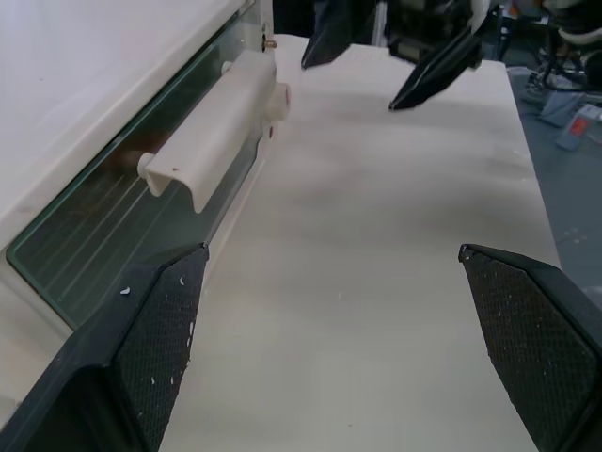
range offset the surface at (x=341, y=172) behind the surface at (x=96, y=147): 10in
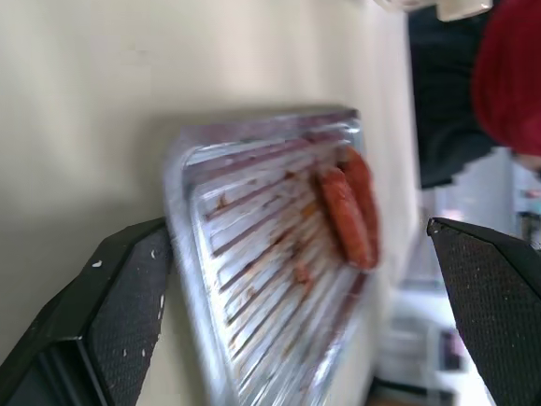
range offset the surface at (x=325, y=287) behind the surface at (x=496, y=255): 5in
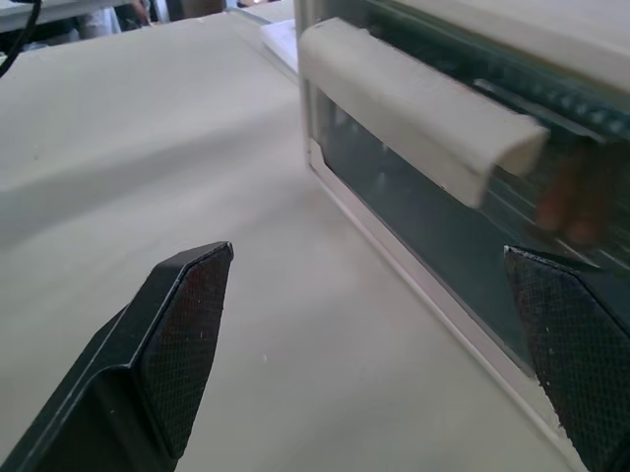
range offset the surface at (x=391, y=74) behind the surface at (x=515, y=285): 3in
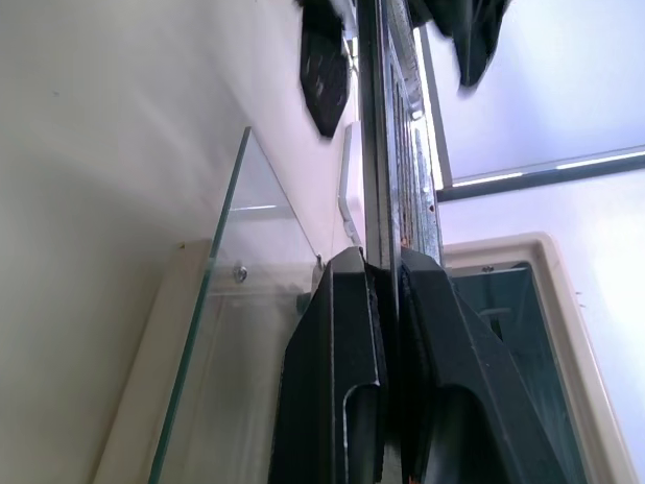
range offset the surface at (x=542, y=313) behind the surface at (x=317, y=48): 3in
